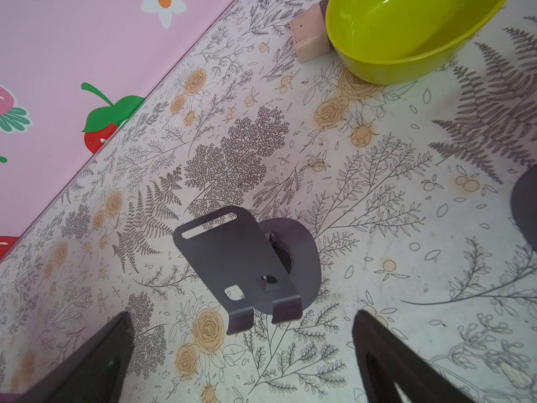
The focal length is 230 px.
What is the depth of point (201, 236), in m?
0.142
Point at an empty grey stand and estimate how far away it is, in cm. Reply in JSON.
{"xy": [231, 258], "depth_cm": 14.7}
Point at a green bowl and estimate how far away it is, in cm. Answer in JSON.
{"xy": [405, 38], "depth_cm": 19.9}
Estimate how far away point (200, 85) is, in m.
0.325
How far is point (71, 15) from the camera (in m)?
0.293
